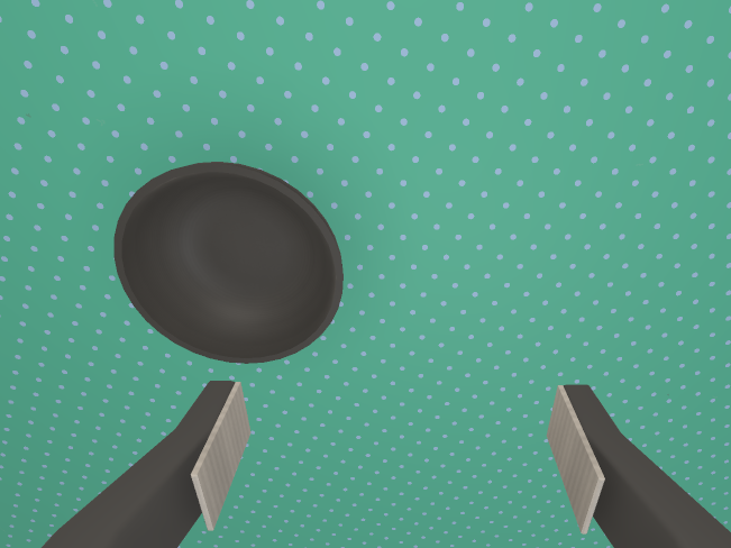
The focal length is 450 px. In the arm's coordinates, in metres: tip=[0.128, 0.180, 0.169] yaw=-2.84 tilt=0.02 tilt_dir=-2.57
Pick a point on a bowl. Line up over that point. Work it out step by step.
Bowl: pixel (229, 262)
Spot straight below the gripper: (396, 275)
Gap right in the image: about -0.076 m
Gap up in the image: about 0.009 m
Image right, in the arm's axes = (cos(yaw), sin(yaw)) = (cos(-2.84), sin(-2.84)) = (-0.955, -0.297)
Image up, in the arm's axes = (-sin(yaw), cos(yaw)) = (0.297, -0.955)
Move = gap right * image right + gap up * image up = -0.076 * (-0.955, -0.297) + 0.009 * (0.297, -0.955) = (0.075, 0.014) m
Target = tip + move = (0.128, 0.180) + (0.075, 0.014) = (0.203, 0.194) m
Length of the move = sqrt(0.075^2 + 0.014^2) = 0.076 m
Lined up already (within 0.02 m)? 0.076 >= 0.02, so no
